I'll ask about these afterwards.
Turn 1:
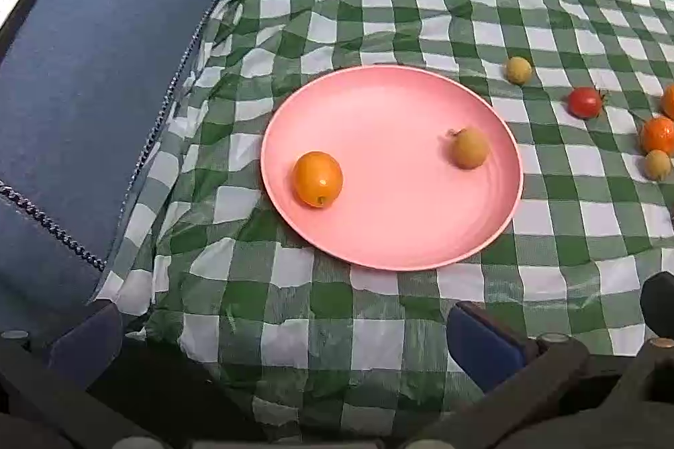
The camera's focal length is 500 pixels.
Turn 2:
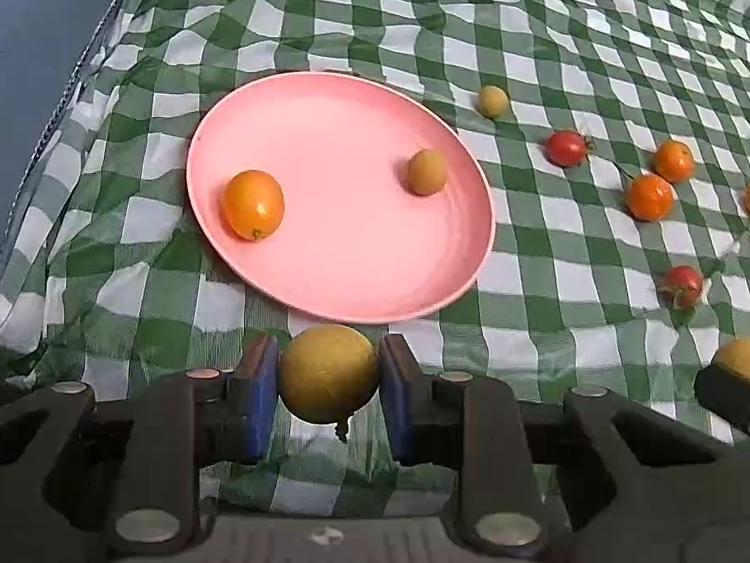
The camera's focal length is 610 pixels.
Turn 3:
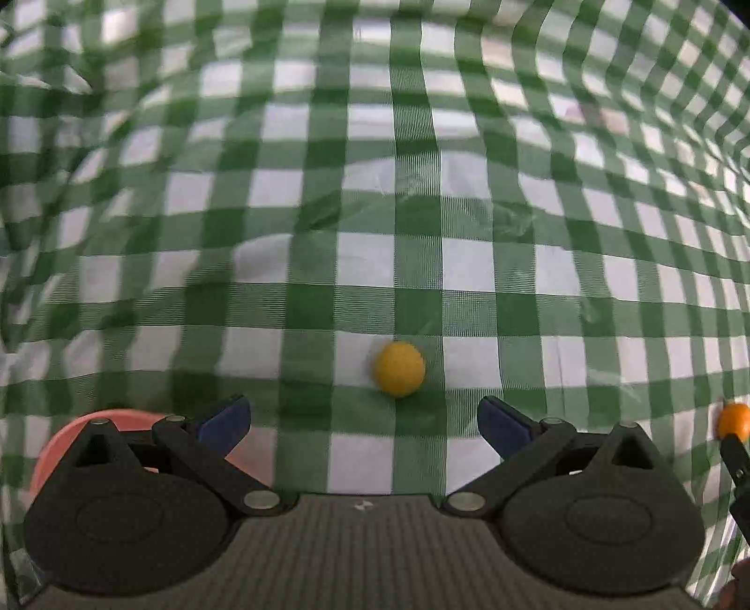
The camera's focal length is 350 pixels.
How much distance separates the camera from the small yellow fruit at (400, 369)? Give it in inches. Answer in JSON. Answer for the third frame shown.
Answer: {"value_in": 6.9}
